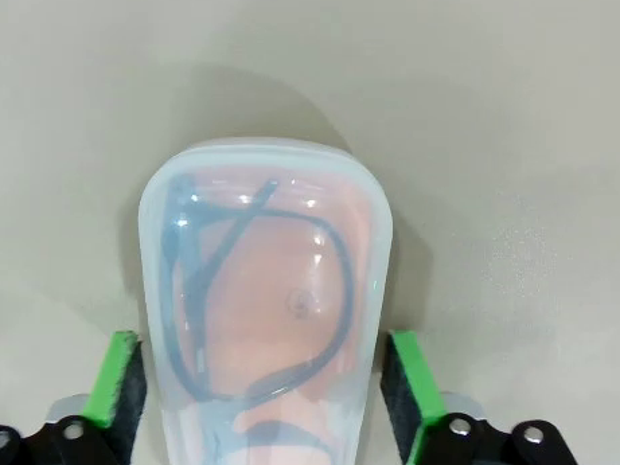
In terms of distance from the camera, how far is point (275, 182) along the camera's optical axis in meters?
0.116

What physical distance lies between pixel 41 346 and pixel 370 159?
0.135 m

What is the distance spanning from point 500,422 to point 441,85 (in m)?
0.129

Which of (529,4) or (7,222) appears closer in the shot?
(529,4)

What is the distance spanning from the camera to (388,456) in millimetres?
176

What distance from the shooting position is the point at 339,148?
12.9 centimetres

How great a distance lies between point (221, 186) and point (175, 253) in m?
0.021

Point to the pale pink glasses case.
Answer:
(257,282)

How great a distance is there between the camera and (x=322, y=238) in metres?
0.121

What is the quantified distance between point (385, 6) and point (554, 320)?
0.378ft

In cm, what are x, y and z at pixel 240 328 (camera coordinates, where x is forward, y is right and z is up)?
(12.7, -1.9, -2.6)

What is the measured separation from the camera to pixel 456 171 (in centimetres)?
13.1

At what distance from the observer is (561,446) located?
0.088m

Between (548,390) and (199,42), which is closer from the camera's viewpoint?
(199,42)

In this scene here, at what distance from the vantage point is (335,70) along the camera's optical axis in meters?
0.121

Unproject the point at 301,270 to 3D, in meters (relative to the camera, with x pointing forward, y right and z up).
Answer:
(0.123, -0.002, -0.010)

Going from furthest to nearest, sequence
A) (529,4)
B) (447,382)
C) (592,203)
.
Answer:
1. (447,382)
2. (592,203)
3. (529,4)

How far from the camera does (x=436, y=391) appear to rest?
11.1 centimetres
